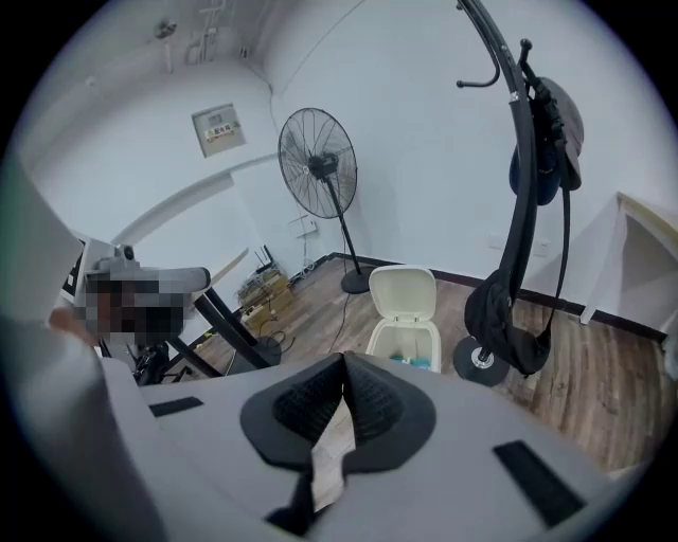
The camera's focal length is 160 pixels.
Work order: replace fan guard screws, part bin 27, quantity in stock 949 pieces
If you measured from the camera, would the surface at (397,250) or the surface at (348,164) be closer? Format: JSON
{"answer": "surface at (348,164)"}
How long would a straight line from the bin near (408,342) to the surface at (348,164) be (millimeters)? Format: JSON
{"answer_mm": 1180}
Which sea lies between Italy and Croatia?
The Adriatic Sea
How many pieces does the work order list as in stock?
The work order lists 949 pieces in stock.
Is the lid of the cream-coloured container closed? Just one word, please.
No
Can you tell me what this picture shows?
A fisheye view from a gripper holding a pale, thin piece of something, looking into a white-walled room with a wooden-look floor, a black standing fan, an open cream bin and a black stand hung with caps and a bag.
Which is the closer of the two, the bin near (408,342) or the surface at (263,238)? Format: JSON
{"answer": "bin near (408,342)"}
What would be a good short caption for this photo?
A gripper's wide-angle view of a room with a standing fan and an open bin.
